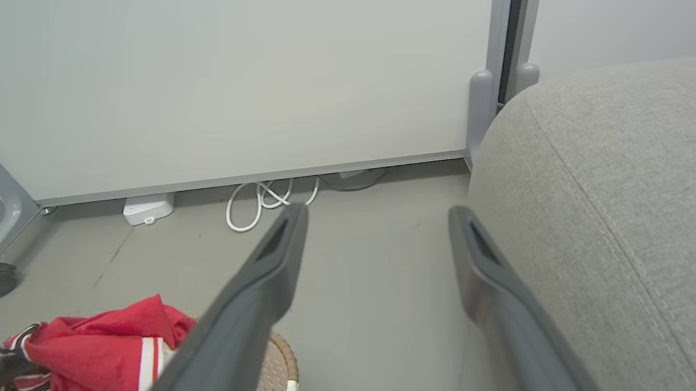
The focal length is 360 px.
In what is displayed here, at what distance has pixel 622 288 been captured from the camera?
6.79 inches

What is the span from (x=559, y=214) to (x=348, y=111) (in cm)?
46.1

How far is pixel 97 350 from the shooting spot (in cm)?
27.5

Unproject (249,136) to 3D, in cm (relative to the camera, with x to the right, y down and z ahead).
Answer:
(-18.1, -10.9, 67.4)

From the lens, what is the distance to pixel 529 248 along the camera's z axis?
25.2cm

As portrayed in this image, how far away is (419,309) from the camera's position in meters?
0.539

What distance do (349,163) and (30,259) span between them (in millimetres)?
683

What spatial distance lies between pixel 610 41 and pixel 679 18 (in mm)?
112

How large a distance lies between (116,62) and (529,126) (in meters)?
0.614

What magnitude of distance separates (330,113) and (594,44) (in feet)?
1.515

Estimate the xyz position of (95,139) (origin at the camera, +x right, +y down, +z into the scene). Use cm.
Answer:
(-46.0, -10.3, 67.9)

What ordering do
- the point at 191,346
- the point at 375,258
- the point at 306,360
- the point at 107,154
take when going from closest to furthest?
the point at 191,346
the point at 306,360
the point at 375,258
the point at 107,154

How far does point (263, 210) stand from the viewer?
76.5 centimetres

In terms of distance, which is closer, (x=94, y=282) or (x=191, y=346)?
(x=191, y=346)

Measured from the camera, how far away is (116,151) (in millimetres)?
696

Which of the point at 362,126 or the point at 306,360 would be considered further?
the point at 362,126

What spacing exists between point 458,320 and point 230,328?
1.658ft

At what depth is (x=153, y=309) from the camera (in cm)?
31.1

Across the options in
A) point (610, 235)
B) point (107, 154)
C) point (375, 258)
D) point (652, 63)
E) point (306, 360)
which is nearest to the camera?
point (610, 235)

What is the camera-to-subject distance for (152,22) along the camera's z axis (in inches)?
21.38

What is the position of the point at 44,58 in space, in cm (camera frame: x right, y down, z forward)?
(-47.6, -21.5, 57.9)

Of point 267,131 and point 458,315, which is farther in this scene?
point 267,131

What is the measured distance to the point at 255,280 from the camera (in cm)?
7.8
